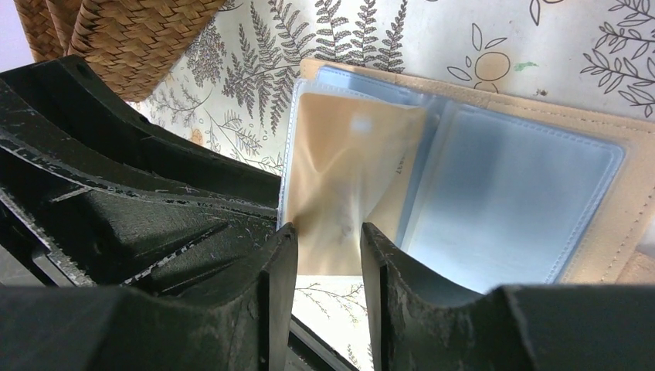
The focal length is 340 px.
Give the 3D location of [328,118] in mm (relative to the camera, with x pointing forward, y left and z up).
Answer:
(129, 1, 27)

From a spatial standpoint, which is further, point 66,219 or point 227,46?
point 227,46

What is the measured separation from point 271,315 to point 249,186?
0.320ft

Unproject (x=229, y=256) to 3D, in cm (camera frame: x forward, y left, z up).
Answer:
(14.7, 4.5, -3.0)

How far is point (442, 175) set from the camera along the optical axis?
0.148 meters

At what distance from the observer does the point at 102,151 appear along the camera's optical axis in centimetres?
15.1

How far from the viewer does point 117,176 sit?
4.51 inches

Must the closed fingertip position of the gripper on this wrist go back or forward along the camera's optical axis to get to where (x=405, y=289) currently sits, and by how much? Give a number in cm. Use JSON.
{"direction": "back", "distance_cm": 7.5}

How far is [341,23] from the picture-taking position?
0.169 meters

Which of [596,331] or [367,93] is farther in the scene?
[367,93]

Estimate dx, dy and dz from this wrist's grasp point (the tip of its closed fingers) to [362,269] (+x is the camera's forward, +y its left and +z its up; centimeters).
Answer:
(0.3, -1.5, -1.8)

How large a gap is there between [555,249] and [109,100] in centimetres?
19.8

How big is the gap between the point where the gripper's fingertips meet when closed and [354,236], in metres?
0.013

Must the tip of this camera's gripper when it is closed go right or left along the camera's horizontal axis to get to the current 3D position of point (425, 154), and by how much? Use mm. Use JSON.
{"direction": "right", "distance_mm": 43}

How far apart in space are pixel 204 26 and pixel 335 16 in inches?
4.99

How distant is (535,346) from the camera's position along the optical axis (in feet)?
0.098

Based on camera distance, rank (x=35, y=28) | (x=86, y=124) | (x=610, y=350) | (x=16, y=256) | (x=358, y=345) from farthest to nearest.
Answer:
(x=35, y=28)
(x=358, y=345)
(x=86, y=124)
(x=16, y=256)
(x=610, y=350)

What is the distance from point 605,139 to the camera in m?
0.110

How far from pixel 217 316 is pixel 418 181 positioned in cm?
12.1

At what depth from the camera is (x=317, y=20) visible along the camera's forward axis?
178 mm

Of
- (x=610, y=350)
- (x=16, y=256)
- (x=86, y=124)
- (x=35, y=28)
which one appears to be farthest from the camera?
(x=35, y=28)

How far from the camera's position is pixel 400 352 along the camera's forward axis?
6.9 centimetres

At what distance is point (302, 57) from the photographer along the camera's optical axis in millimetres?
191

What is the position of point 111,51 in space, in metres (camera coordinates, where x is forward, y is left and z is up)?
(0.235, 0.156, 0.098)

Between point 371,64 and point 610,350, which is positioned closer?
point 610,350

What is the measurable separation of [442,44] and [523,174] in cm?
6.2

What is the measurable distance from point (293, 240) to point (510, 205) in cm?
8.8
